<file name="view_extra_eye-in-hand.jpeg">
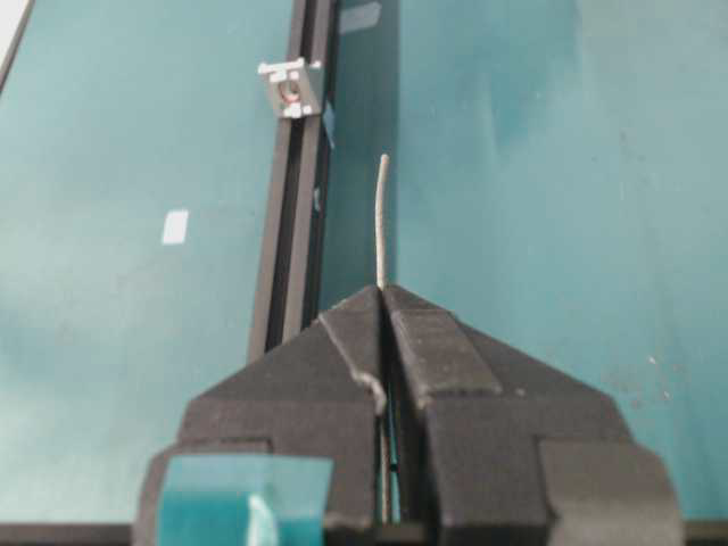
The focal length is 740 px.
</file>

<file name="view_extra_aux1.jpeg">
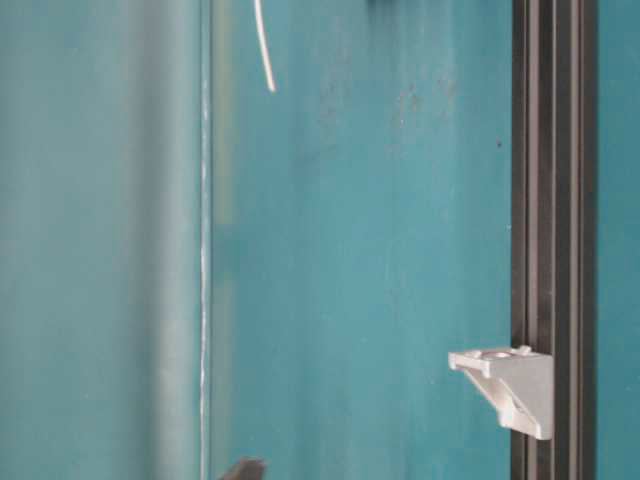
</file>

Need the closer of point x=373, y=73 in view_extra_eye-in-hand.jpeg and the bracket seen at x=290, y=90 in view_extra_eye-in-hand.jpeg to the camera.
bracket seen at x=290, y=90 in view_extra_eye-in-hand.jpeg
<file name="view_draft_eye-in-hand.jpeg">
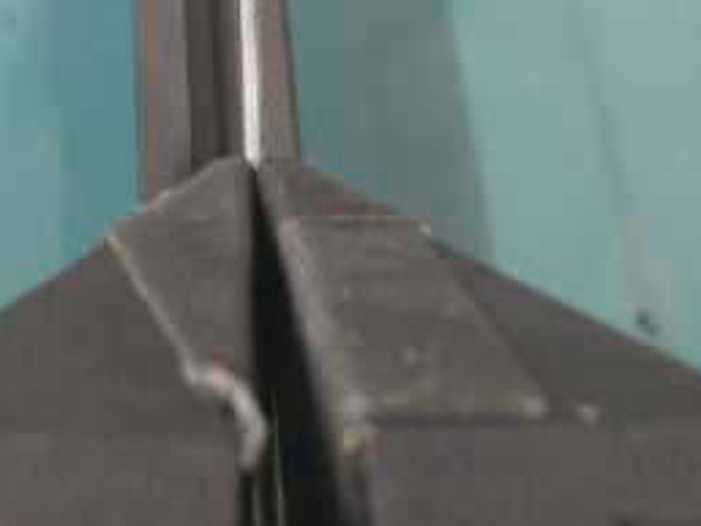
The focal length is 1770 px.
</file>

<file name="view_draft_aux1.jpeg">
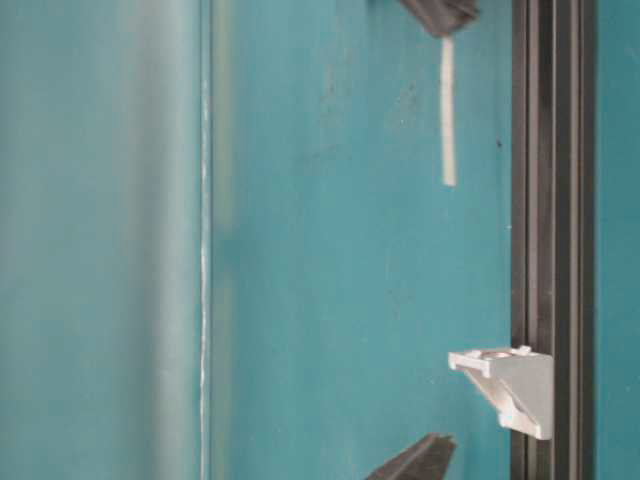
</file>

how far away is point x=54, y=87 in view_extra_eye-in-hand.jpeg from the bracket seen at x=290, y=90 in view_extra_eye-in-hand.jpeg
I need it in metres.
0.186
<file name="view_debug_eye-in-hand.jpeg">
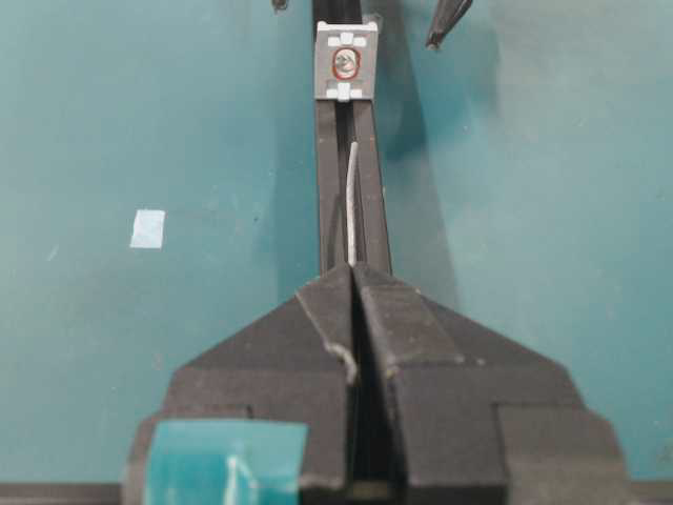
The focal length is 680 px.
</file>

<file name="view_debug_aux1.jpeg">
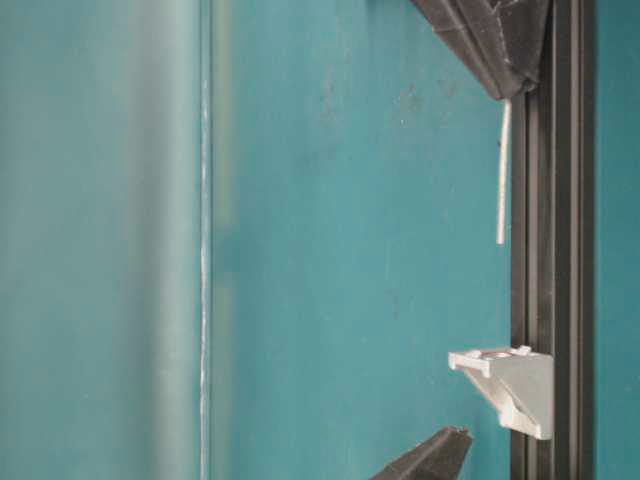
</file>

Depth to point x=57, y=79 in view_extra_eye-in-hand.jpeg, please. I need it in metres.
0.422
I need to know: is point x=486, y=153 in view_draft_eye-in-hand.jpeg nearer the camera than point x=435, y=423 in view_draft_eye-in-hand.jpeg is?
No.
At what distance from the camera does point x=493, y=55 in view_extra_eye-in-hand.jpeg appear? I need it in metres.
0.364
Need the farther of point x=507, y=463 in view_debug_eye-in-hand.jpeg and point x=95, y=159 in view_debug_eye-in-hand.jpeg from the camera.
point x=95, y=159 in view_debug_eye-in-hand.jpeg
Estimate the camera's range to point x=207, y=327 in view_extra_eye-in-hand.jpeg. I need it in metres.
0.317
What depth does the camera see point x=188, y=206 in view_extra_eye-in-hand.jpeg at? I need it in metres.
0.354
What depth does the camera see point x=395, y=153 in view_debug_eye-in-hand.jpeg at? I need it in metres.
0.271
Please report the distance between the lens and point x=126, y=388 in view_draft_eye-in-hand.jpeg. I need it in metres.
0.091
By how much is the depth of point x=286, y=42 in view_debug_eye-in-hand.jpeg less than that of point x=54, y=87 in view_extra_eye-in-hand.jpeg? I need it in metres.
0.107
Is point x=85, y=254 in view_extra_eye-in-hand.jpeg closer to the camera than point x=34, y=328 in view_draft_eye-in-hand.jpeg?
No.
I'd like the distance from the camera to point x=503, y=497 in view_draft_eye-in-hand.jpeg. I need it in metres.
0.084
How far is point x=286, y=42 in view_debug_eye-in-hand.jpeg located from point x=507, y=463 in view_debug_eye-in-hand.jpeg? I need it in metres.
0.273
